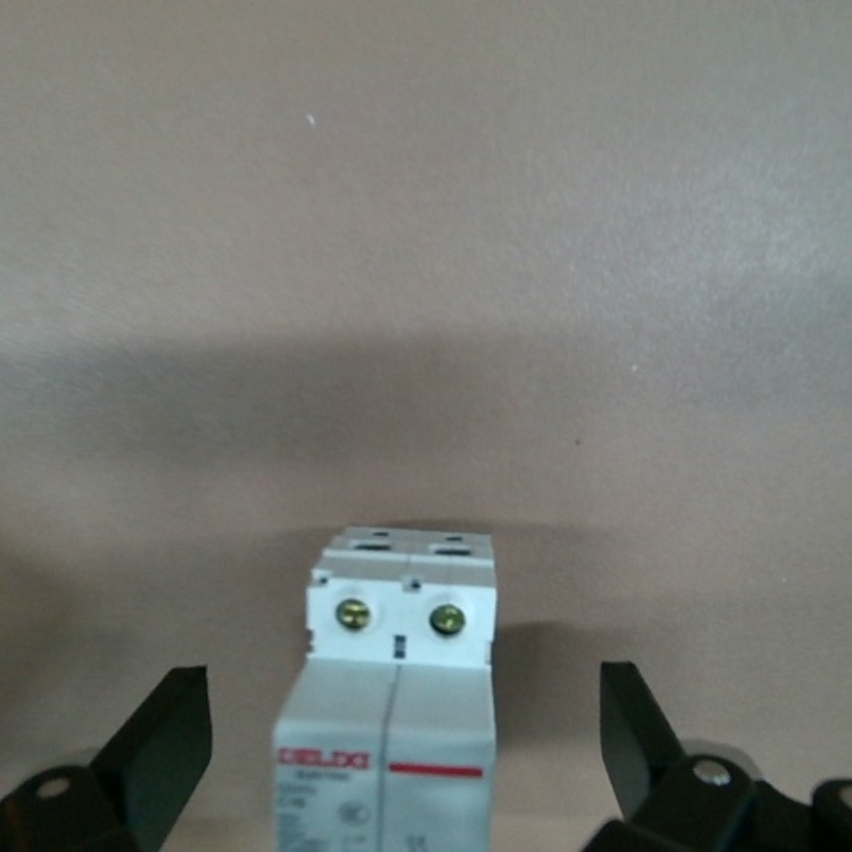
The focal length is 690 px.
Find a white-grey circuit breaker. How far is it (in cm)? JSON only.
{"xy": [384, 749], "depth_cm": 11.1}
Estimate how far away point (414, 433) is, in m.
0.166
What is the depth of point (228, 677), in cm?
17.7
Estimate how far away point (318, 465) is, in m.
0.168
